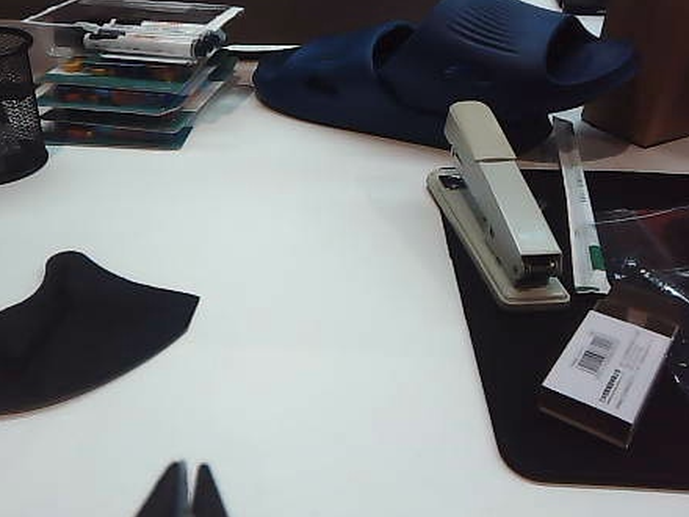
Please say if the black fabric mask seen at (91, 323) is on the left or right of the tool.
Left

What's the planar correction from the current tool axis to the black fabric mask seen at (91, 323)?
Left 0.083 m and down 0.171 m

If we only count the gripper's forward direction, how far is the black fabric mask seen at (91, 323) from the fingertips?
0.227 m

